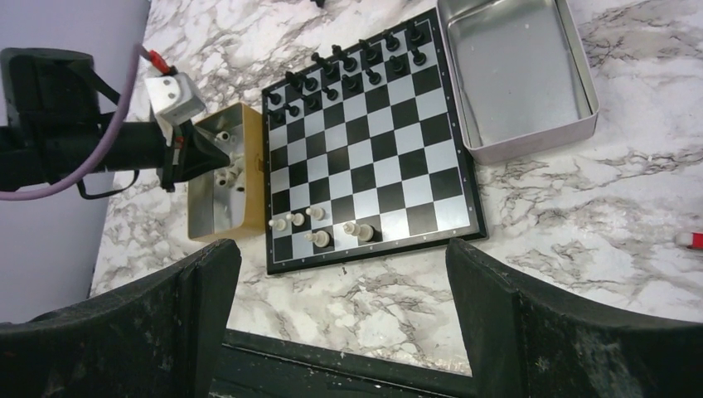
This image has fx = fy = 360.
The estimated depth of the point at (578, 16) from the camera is 36 cm.
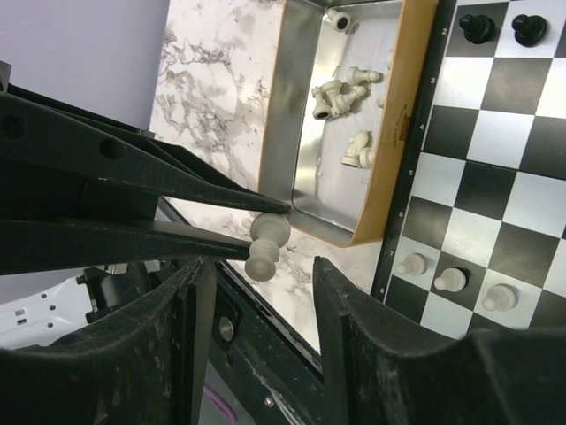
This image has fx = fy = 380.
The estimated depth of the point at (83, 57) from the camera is 56 cm.
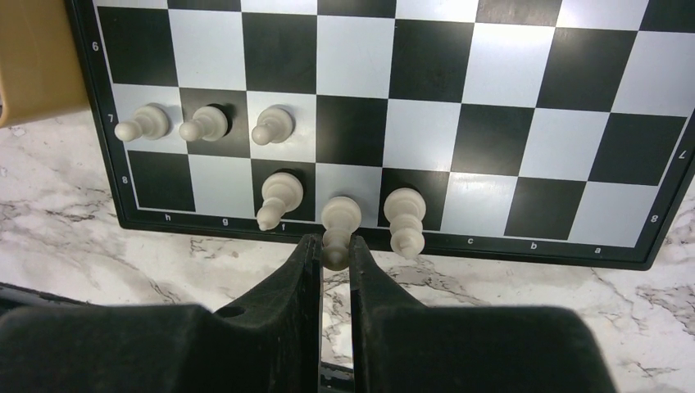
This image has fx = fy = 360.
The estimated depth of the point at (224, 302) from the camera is 23 cm.
